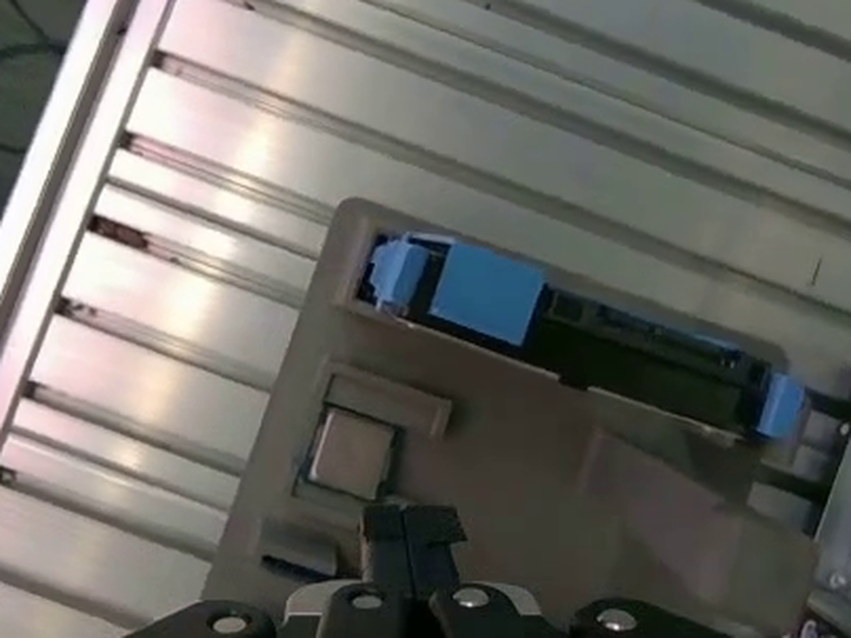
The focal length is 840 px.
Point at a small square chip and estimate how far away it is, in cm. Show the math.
Position in the image: (350, 451)
Edges: (313, 442), (388, 465)
Span in the image = sqrt((388 - 313)^2 + (465 - 442)^2) = 78 px
Actual span: about 3.3 cm
Depth = focal length * actual span / span in the image = 840 * 3.3 / 78 = 35.5 cm
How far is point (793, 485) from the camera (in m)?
0.38
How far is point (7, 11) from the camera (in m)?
1.22
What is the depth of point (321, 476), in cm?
35.6
